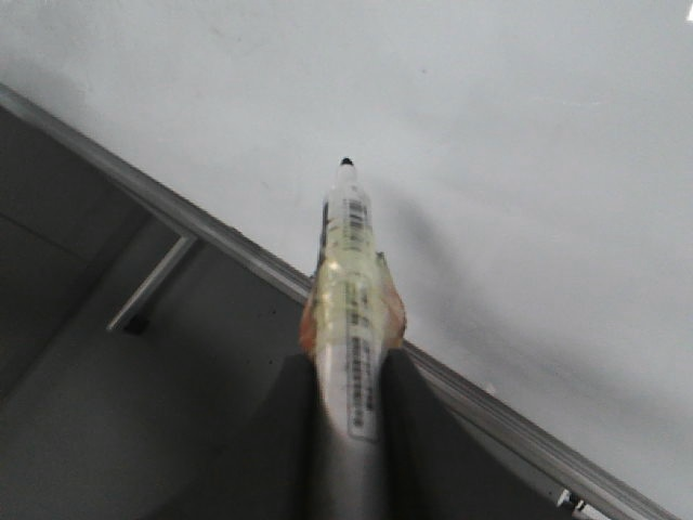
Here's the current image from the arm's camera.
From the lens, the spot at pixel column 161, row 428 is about 1175 mm away.
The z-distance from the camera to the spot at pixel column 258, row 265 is 316 mm.
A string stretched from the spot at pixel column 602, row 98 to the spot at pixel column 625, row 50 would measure 16 mm.
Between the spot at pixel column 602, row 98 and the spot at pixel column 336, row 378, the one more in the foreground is the spot at pixel column 336, row 378.
